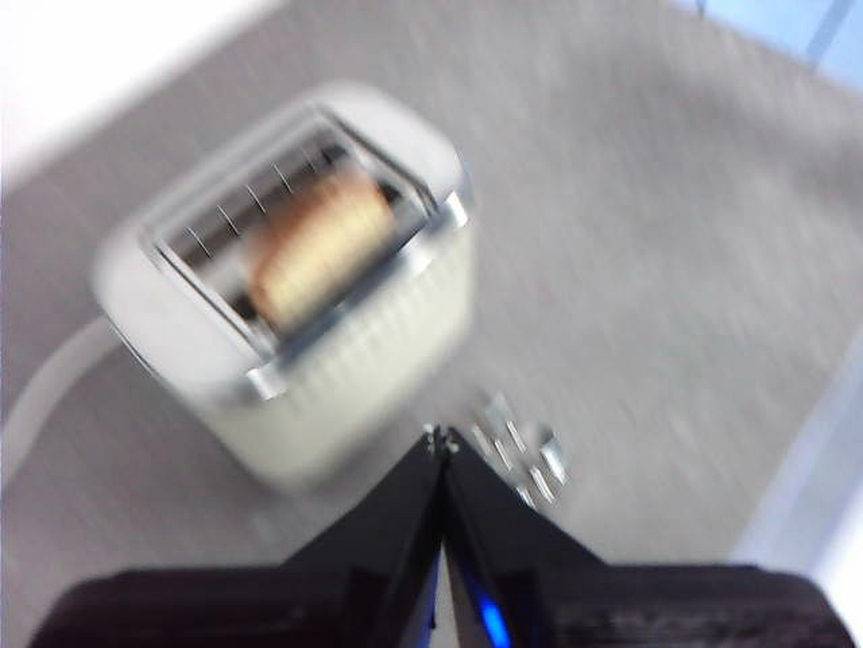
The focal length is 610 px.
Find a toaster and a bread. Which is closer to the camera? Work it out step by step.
Toaster: at (364, 351), depth ≈ 42.9 cm
Bread: at (317, 243), depth ≈ 36.4 cm
Depths: 36.4 < 42.9
Closer to the camera: bread
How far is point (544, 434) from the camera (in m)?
0.53
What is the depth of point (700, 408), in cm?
54.2
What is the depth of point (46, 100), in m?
0.68
